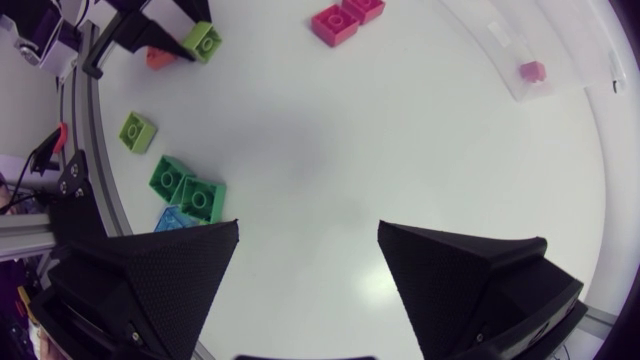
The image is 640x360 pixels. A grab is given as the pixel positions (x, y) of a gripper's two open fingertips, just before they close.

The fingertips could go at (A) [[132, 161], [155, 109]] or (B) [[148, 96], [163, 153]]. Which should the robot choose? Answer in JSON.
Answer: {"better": "A", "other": "slips"}

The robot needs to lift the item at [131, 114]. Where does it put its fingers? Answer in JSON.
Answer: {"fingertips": [[134, 107], [153, 162]]}

